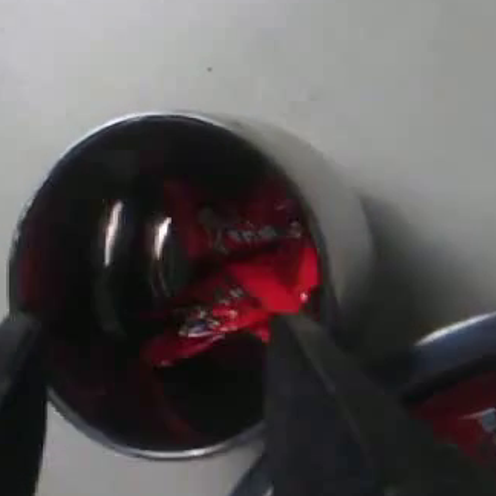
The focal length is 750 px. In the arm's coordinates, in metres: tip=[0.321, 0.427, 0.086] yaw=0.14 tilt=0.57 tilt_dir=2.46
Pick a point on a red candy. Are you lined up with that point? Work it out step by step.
Red candy: pixel (239, 273)
Where the gripper would land: (263, 313)
Error right in the picture ≈ -0.007 m
Error up in the picture ≈ 0.009 m
Picture right, in the arm's axes = (cos(yaw), sin(yaw)) = (cos(0.14), sin(0.14)) = (0.990, 0.140)
Picture up, in the arm's axes = (-sin(yaw), cos(yaw)) = (-0.140, 0.990)
Move = error right · picture right + error up · picture up = -0.007 · (0.990, 0.140) + 0.009 · (-0.140, 0.990) = (-0.008, 0.008) m
Goal = tip + move = (0.321, 0.427) + (-0.008, 0.008) = (0.313, 0.435) m
Distance to move = √((-0.008)² + 0.008²) = 0.011 m
Lined up (within 0.02 m)? 0.011 < 0.02, so yes
